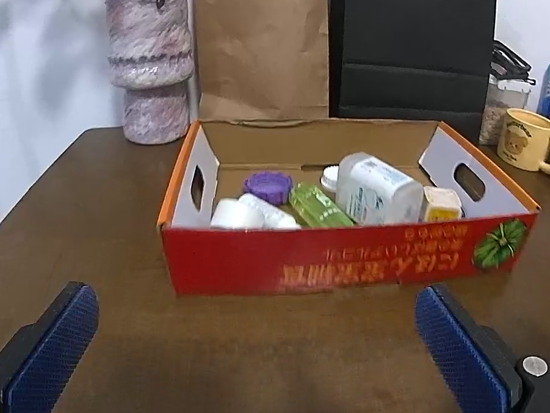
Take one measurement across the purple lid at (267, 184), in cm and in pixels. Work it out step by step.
Real size: about 5.0 cm
Edges: (247, 178), (289, 192)
Size in pixels = sqrt((289 - 247)^2 + (192 - 178)^2) = 44 px
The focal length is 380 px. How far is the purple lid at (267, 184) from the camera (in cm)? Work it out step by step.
Depth = focal length * real size / size in pixels = 380 * 5.0 / 44 = 43.2 cm
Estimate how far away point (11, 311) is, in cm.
25.9
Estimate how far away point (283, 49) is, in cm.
53.9
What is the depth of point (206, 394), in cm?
21.2
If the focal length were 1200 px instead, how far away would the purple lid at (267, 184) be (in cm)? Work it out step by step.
Depth = focal length * real size / size in pixels = 1200 * 5.0 / 44 = 136.4 cm
